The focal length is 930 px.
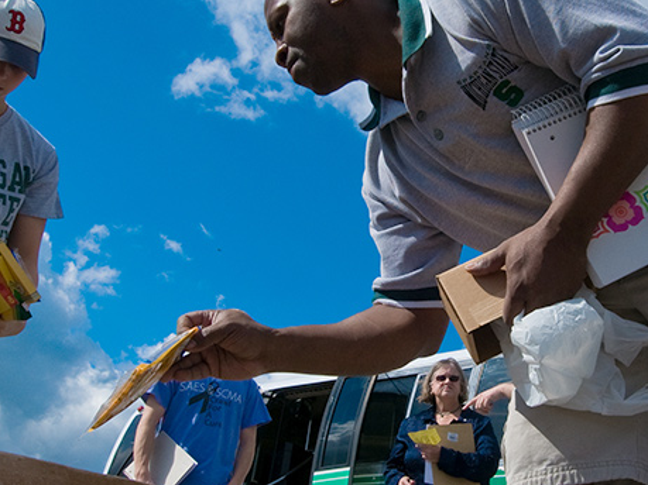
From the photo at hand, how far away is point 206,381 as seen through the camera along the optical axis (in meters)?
5.31

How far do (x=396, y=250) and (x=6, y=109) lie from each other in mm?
1341

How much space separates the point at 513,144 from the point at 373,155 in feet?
1.55

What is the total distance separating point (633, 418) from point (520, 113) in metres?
0.59

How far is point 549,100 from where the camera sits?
65.7 inches

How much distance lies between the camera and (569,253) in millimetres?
1511

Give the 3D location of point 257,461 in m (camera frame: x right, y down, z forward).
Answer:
(-0.60, 2.05, 8.77)

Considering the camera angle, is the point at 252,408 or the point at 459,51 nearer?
the point at 459,51

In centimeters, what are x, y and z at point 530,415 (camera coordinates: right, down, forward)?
(37, 31, 164)

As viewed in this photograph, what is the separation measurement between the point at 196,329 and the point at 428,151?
59 centimetres

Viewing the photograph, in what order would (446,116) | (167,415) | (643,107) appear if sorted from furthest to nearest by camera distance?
(167,415) > (446,116) > (643,107)

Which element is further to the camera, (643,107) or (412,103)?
(412,103)

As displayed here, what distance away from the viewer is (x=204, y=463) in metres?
5.17

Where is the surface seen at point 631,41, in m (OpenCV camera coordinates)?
(0.52, -0.34, 1.52)

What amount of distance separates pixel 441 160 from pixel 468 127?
0.12 meters

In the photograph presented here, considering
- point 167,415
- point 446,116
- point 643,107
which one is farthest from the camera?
point 167,415

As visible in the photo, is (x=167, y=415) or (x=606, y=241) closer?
(x=606, y=241)

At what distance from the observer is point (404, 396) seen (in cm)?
731

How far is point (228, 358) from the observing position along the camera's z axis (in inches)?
75.8

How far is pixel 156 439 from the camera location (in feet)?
17.1

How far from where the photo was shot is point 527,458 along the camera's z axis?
1.59m

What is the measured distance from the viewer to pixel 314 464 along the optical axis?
24.9ft

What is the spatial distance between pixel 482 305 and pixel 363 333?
0.44 m
